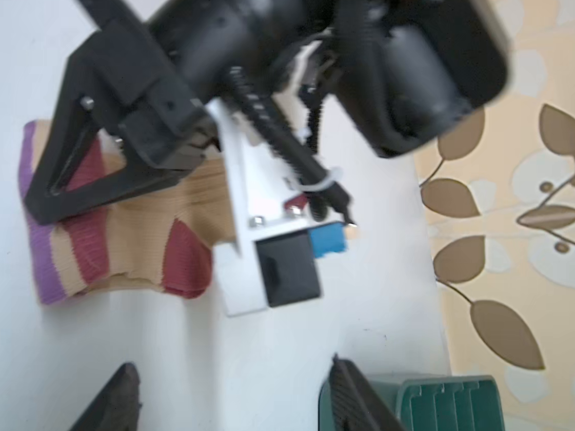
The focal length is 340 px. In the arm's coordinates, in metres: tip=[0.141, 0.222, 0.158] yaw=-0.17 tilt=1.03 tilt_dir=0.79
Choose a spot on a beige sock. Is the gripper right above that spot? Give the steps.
Beige sock: pixel (138, 253)
Where the gripper would land: (53, 341)
Gap right in the image ≈ 0.042 m
Gap up in the image ≈ 0.049 m
Image right, in the arm's axes = (cos(yaw), sin(yaw)) = (cos(-0.17), sin(-0.17)) = (0.986, -0.169)
Image up, in the arm's axes = (-sin(yaw), cos(yaw)) = (0.169, 0.986)
Move = gap right × image right + gap up × image up = 0.042 × (0.986, -0.169) + 0.049 × (0.169, 0.986) = (0.050, 0.041) m
Target = tip + move = (0.141, 0.222) + (0.050, 0.041) = (0.191, 0.263) m
Length of the move = √(0.050² + 0.041²) = 0.065 m
Lined up (within 0.02 m)? 0.065 ≥ 0.02, so no
